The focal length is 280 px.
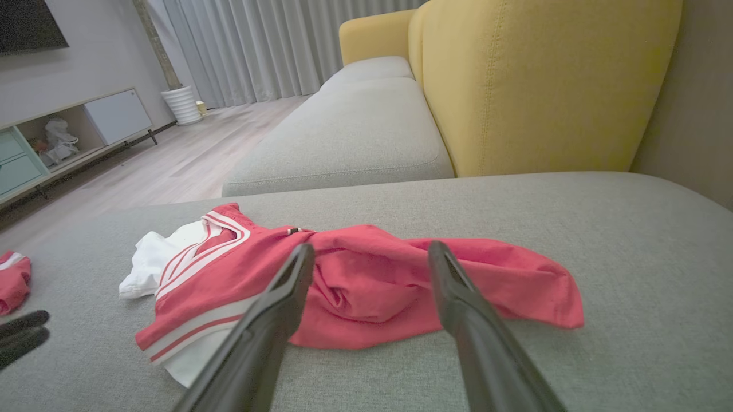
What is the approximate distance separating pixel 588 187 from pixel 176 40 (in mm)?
4524

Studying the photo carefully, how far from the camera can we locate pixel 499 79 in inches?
17.86

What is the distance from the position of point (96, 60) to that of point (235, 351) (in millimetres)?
3590

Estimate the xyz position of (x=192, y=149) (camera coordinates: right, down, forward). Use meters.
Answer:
(-1.408, -0.644, 2.250)

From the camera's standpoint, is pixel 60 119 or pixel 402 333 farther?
pixel 60 119

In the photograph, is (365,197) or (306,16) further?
(306,16)

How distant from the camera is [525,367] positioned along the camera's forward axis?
0.060 m

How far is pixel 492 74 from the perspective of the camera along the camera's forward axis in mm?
456

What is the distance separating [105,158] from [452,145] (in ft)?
10.051

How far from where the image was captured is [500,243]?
221 millimetres

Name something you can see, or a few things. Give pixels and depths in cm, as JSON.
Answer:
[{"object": "low cabinet", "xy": [69, 138], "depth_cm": 196.6}, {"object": "yellow backrest", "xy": [544, 86], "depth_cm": 44.2}, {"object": "garment", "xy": [366, 280], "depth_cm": 21.2}]

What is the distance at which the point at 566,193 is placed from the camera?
36.7 cm

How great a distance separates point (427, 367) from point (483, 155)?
45.2 cm

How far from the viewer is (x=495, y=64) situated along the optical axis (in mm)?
448

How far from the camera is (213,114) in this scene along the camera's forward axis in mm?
3421

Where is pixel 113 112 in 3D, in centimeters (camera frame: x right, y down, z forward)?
(-198.7, -91.0, 212.3)

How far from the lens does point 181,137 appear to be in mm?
2658

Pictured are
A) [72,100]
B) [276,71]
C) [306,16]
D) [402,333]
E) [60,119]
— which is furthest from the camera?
[276,71]
